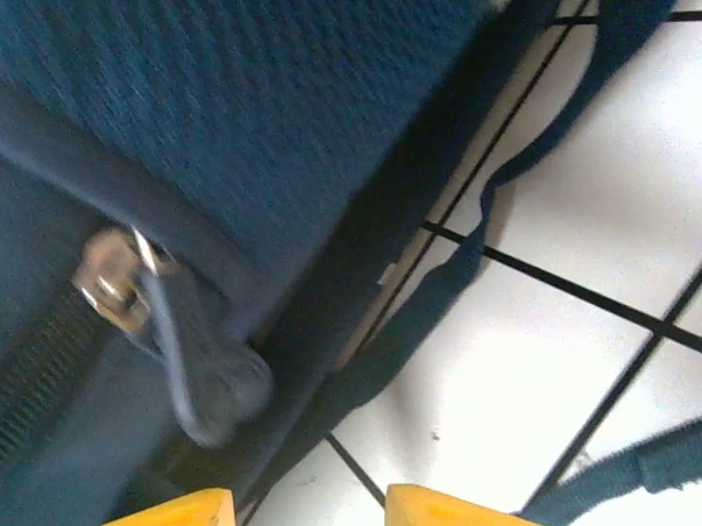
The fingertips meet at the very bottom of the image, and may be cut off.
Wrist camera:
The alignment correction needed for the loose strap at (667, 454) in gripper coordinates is 9.6 cm right and 2.4 cm down.
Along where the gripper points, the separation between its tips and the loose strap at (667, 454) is 4.3 cm.
